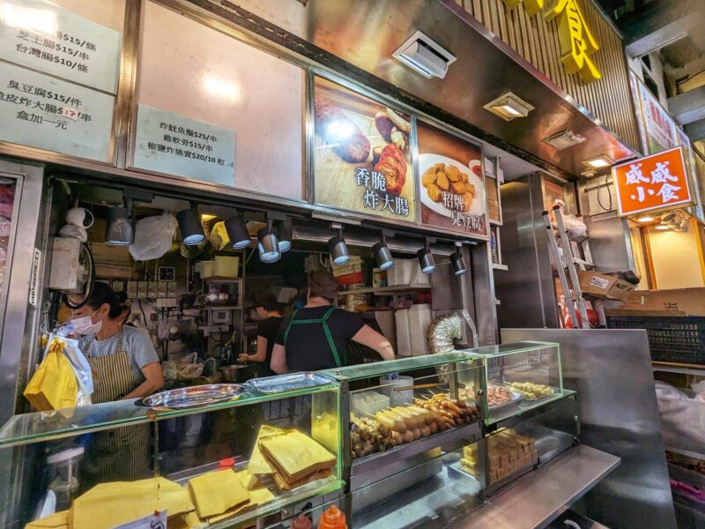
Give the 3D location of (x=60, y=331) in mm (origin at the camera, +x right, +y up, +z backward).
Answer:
(-1351, -308, -1444)

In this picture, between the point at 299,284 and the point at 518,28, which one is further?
the point at 299,284

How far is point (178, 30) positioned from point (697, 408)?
4.51 meters

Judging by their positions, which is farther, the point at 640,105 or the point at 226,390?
the point at 640,105

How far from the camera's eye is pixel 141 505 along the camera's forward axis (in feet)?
3.14

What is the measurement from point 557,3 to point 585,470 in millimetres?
3763

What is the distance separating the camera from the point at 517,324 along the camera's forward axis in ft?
11.8

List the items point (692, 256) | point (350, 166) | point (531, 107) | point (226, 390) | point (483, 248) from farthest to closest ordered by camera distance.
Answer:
1. point (692, 256)
2. point (483, 248)
3. point (531, 107)
4. point (350, 166)
5. point (226, 390)

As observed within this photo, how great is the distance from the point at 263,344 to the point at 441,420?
2.27 meters

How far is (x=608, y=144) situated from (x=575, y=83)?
2.63 ft

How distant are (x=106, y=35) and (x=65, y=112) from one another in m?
0.42

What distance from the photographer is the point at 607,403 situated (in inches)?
95.0

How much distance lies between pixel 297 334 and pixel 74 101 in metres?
1.72

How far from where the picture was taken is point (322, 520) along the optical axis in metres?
1.10

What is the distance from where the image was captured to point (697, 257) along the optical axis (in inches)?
196

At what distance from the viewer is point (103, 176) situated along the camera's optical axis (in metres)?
1.36

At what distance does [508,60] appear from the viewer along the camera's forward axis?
2.05m

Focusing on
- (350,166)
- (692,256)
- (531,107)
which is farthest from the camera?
(692,256)

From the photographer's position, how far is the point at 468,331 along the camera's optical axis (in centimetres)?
296

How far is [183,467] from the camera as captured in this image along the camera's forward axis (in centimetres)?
130

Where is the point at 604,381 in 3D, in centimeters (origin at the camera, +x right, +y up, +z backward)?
(196, -91, -244)

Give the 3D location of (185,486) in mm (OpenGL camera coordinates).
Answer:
(-606, -804, -1133)

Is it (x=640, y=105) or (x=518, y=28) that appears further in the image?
(x=640, y=105)
